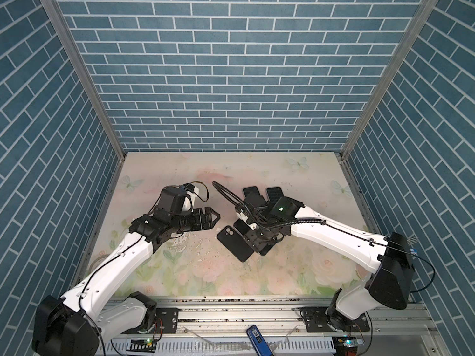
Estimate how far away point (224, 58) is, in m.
0.891
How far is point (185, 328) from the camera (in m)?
0.741
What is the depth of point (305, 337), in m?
0.731
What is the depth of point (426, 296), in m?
0.772
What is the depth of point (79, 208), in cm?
91.2
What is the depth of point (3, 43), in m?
0.601
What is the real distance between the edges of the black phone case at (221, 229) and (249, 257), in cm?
15.1
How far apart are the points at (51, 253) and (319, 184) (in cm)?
110.0
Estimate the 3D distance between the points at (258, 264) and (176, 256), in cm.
31.0
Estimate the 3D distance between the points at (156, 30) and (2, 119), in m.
0.539
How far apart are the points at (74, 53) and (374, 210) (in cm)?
137.0
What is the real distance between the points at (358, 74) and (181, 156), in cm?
87.9
